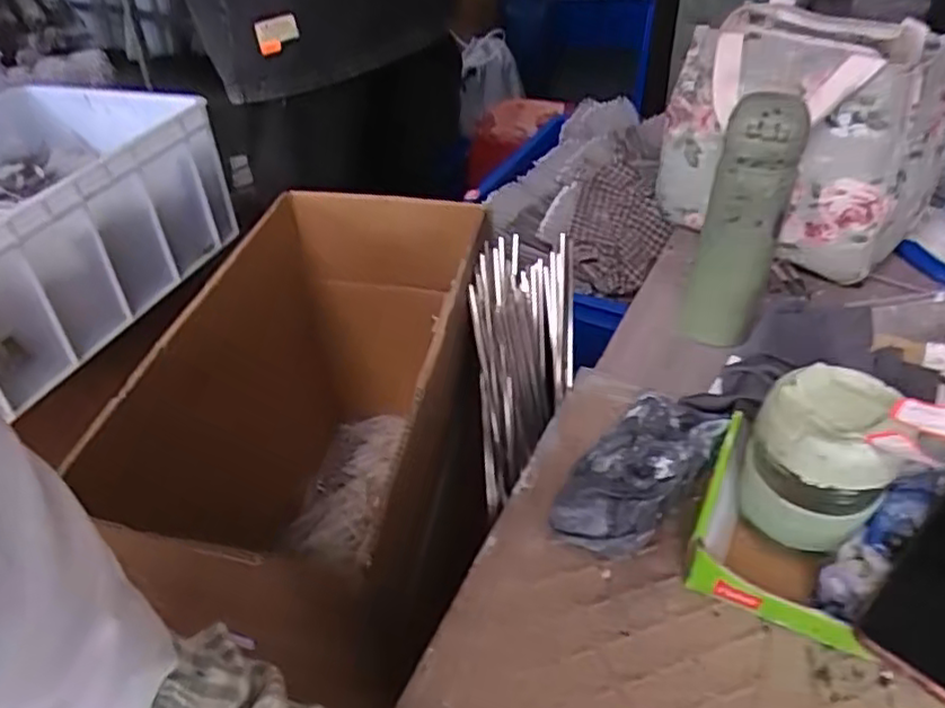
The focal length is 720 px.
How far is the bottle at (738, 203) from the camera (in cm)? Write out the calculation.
Edge pixels: (778, 91), (706, 344)
True span ≈ 22.7 cm
Span in pixels = sqrt((778 - 706)^2 + (344 - 91)^2) = 263 px
Distance = focal length * true span / span in pixels = 720 * 22.7 / 263 = 62.1 cm
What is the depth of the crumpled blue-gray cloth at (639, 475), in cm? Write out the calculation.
Edge pixels: (691, 407), (577, 545)
True span ≈ 12.6 cm
Span in pixels = sqrt((691 - 577)^2 + (545 - 407)^2) = 179 px
Distance = focal length * true span / span in pixels = 720 * 12.6 / 179 = 50.7 cm
